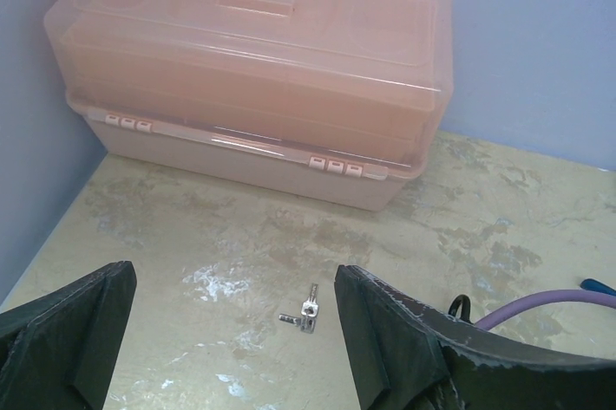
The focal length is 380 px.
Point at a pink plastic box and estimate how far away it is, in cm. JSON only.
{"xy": [253, 96], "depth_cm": 37.5}
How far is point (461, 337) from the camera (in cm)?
7.6
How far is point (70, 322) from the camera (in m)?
0.096
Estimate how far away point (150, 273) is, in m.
0.459
